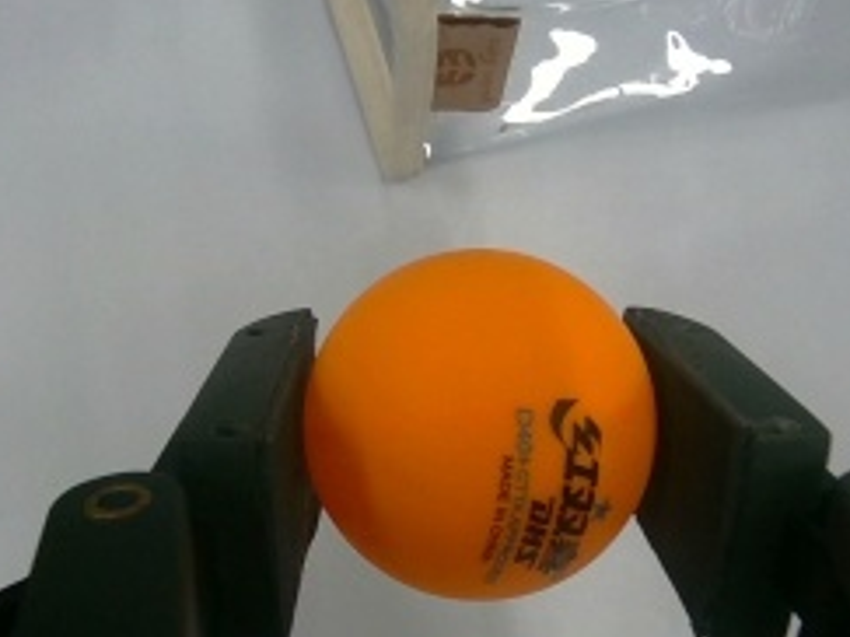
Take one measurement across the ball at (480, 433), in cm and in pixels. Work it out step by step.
Physical size ≈ 4.3 cm
Endpoints: (480, 250), (480, 600)
Size in the image = 600 - 250 = 350 px
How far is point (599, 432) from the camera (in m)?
0.09
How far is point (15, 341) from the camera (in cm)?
22.0
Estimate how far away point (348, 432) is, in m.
0.09
